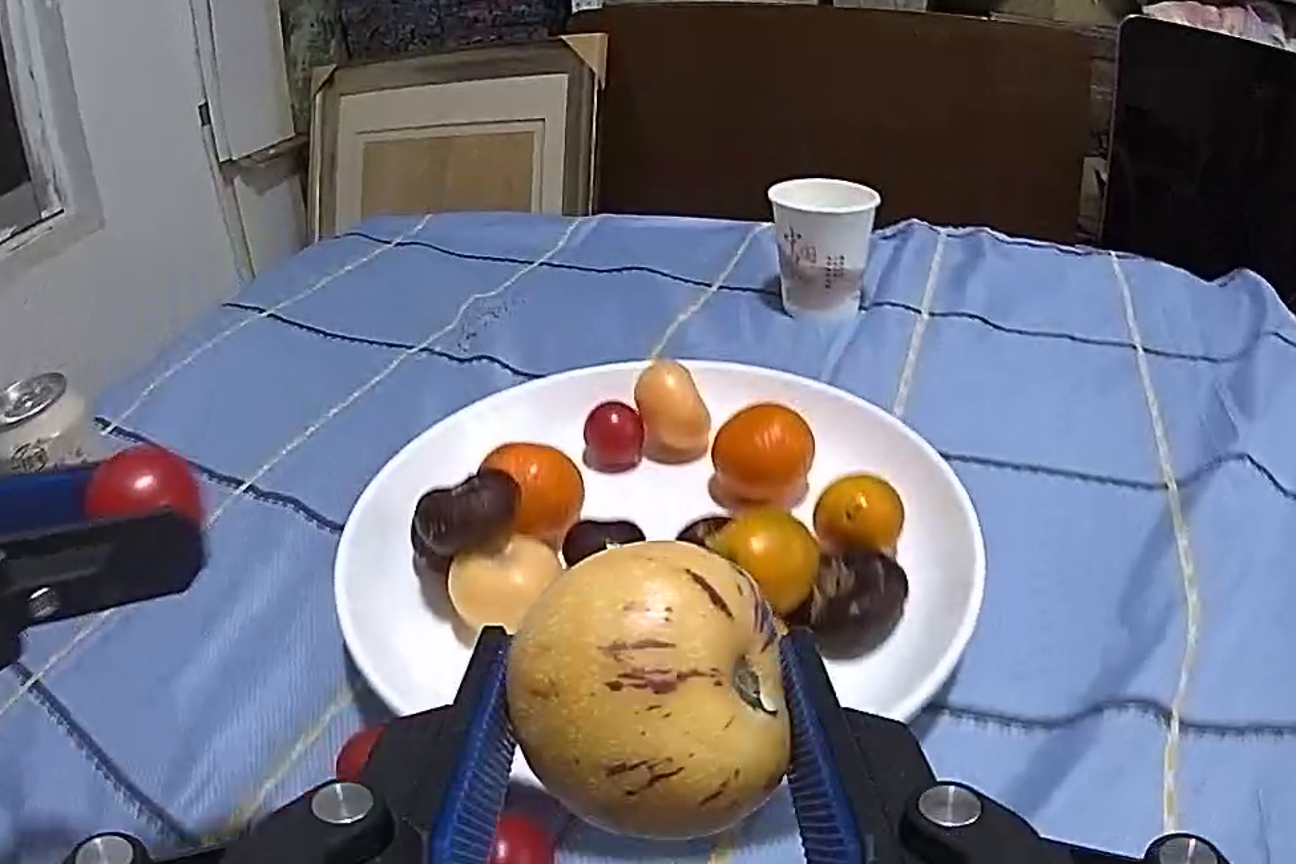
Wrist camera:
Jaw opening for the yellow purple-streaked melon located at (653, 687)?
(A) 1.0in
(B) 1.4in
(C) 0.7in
B
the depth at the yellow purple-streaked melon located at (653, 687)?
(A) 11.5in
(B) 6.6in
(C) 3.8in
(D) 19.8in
C
